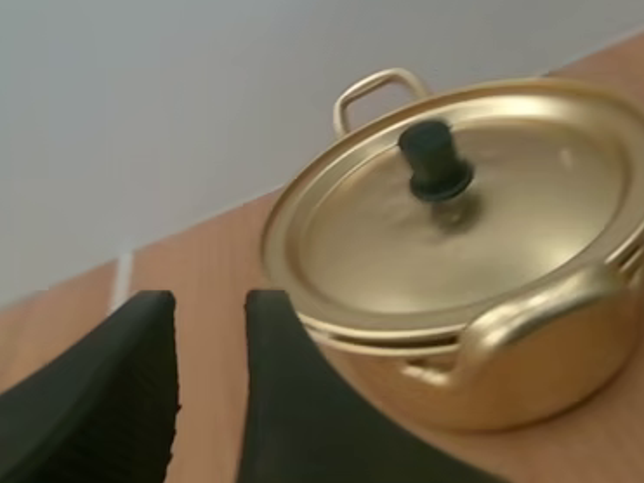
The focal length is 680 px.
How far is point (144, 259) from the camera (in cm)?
47.0
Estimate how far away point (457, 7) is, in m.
0.460
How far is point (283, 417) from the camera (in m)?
0.074
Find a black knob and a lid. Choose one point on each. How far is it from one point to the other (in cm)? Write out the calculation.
Black knob: at (441, 172), depth: about 29.2 cm
Lid: at (485, 190), depth: about 29.8 cm
Offset in the image plane: about 2.2 cm
Depth offset = 29.8 - 29.2 = 0.6 cm
Straight-line distance = sqrt(offset in the image plane^2 + depth offset^2) = sqrt(2.2^2 + 0.6^2) = 2.3 cm
